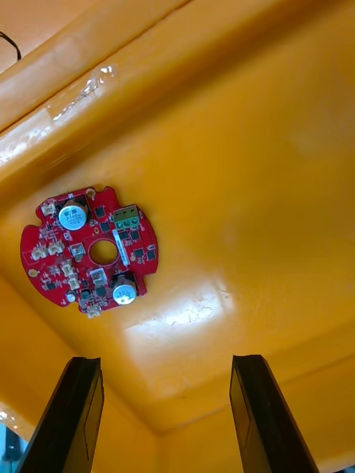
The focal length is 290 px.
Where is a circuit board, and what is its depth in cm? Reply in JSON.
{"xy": [93, 251], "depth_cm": 20.1}
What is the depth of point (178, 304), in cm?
22.8
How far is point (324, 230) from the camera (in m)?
0.206
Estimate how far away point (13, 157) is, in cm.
11.8
